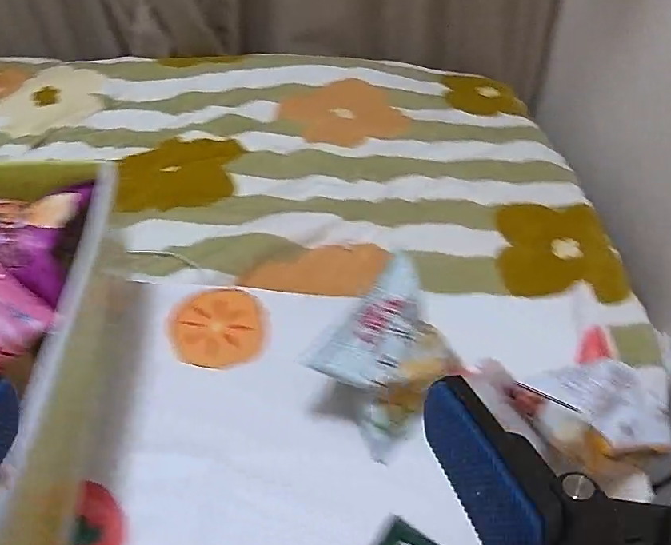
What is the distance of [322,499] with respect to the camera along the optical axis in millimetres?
286

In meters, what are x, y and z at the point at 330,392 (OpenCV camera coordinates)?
(-0.001, 0.085, 0.341)

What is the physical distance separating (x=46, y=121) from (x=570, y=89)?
4.035 feet

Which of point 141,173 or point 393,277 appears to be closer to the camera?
point 393,277

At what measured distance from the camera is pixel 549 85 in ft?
3.913

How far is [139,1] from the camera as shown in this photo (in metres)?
1.013

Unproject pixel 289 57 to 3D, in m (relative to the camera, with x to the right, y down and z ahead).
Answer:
(-0.090, -0.493, 1.052)

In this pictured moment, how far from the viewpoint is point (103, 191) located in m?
0.292

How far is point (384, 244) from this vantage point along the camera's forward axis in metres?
0.696

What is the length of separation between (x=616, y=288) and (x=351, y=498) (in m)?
0.562

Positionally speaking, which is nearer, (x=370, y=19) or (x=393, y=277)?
(x=393, y=277)

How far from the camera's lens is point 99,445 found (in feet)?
0.927

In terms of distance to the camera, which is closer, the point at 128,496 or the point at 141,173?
the point at 128,496

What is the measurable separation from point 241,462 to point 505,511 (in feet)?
0.805

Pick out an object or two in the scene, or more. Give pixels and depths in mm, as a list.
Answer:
- crumpled white wrapper [599,408]: 253 mm
- white persimmon-print sheet [256,464]: 296 mm
- flowered striped quilt [297,168]: 796 mm
- pale snack bag [384,344]: 297 mm

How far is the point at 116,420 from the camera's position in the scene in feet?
0.976

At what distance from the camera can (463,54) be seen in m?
1.252

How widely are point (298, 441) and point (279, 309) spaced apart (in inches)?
4.46
